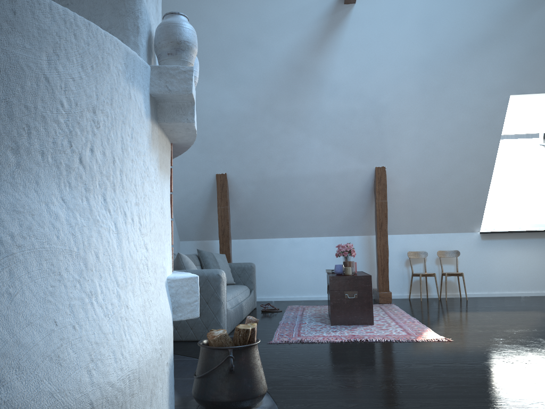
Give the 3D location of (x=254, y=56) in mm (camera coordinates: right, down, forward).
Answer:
(-215, -1780, 5689)

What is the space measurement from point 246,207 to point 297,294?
1.55 metres

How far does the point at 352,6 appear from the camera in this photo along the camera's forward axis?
530 centimetres

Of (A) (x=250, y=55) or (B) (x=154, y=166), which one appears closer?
(B) (x=154, y=166)

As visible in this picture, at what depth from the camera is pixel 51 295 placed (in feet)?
4.18

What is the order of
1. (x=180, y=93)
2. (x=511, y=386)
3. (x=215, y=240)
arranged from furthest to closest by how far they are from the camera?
(x=215, y=240)
(x=511, y=386)
(x=180, y=93)

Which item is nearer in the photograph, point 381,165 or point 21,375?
point 21,375

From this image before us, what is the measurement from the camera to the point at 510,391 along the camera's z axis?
246cm

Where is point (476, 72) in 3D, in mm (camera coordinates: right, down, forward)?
(2451, -1582, 5668)

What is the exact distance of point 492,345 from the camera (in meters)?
3.58

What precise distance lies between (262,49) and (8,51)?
4517 millimetres

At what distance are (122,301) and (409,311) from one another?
15.2 feet

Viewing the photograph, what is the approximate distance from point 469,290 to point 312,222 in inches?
99.6

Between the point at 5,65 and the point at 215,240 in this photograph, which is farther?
the point at 215,240

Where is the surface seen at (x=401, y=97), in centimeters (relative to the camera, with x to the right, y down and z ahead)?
(161, -133, 590)

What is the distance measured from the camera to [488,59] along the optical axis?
18.3 ft

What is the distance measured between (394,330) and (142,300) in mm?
3165

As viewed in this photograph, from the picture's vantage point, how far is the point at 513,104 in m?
6.18

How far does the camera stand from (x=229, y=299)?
4803 mm

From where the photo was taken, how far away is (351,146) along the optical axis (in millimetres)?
6322

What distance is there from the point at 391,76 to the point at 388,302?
298 cm

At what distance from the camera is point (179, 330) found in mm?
4089

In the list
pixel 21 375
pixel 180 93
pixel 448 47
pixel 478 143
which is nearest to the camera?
pixel 21 375
